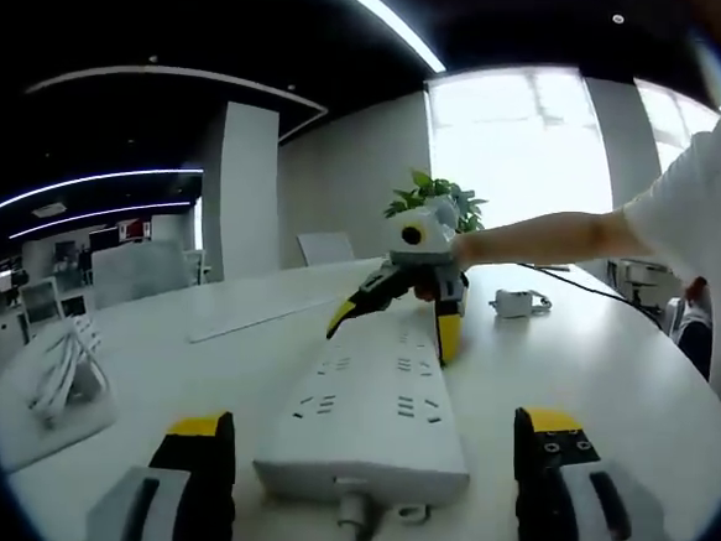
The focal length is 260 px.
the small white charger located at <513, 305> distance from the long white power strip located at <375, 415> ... 30 centimeters
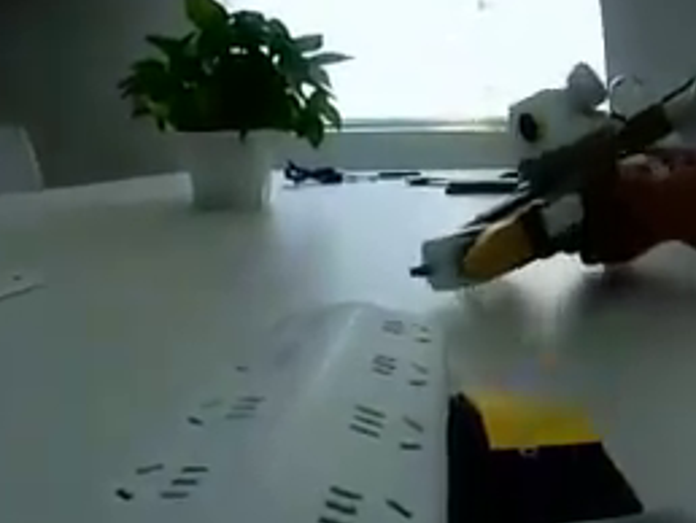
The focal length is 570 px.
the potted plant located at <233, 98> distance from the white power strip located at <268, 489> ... 80 centimeters
